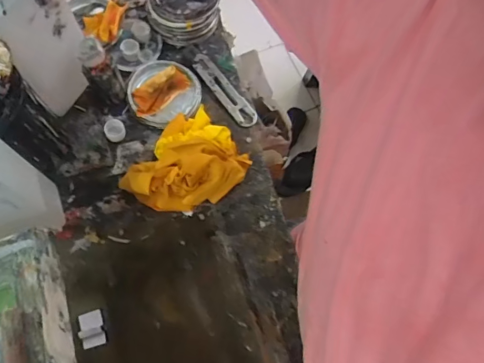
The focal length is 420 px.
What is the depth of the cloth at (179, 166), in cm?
54.4
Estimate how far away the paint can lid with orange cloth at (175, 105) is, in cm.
60.8
